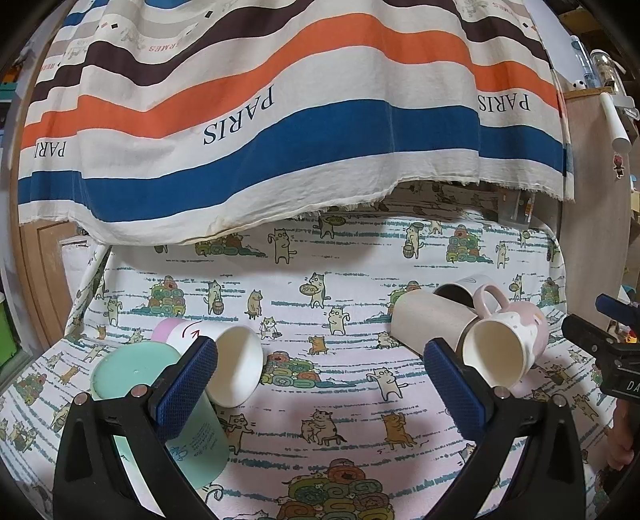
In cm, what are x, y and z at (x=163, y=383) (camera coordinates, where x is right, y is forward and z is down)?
(-5.6, 6.9, 4.2)

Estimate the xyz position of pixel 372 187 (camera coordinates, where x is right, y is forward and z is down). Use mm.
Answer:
(56, 245, -84)

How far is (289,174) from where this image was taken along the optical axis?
0.23m

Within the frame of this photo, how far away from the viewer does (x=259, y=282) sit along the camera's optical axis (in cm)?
35.7

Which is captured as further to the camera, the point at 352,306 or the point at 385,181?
the point at 352,306

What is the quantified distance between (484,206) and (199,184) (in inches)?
23.59

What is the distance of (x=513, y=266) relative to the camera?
1.209 ft

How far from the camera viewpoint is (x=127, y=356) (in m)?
0.12

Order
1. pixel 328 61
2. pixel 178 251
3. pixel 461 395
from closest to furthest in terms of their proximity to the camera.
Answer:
pixel 461 395, pixel 328 61, pixel 178 251

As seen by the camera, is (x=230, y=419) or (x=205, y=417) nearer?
(x=205, y=417)

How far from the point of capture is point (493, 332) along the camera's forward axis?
19.3 centimetres

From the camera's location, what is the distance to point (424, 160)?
300 mm

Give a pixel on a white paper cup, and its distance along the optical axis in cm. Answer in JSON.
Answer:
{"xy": [232, 360], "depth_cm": 23.5}

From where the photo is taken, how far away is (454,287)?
297mm

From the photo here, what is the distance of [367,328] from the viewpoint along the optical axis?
343 millimetres

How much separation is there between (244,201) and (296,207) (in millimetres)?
57

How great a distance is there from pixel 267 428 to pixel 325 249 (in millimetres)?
248

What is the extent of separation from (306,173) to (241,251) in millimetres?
168

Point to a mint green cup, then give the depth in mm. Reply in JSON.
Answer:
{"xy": [199, 440], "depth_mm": 111}
